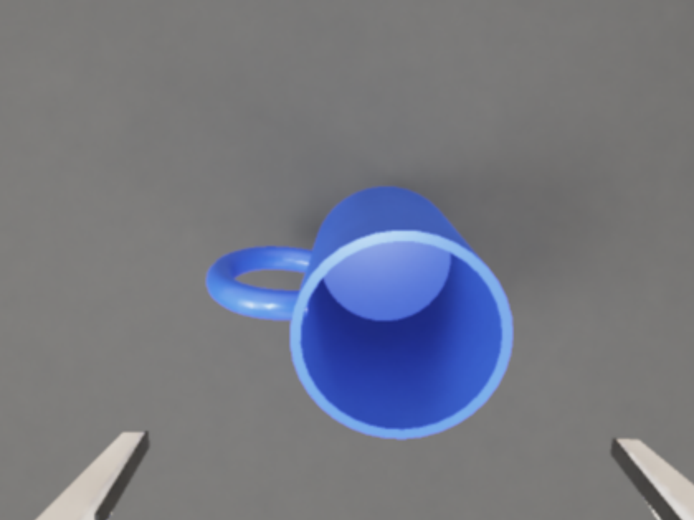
TCP correction for the spot at pixel <342, 255>: 0.8 cm to the left / 2.9 cm up
Up or down in image to aim the fingers at the spot at pixel <524, 88>: up
tool tip to the mug: 16.3 cm
